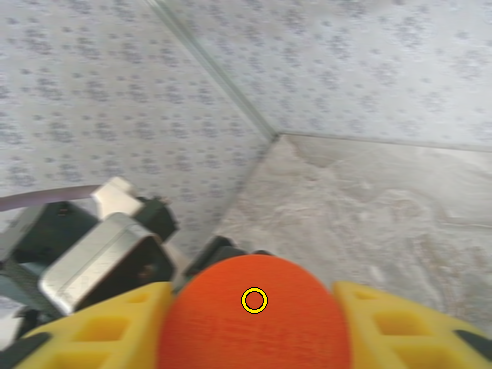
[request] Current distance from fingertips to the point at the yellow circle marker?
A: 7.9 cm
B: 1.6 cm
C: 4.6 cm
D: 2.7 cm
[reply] B
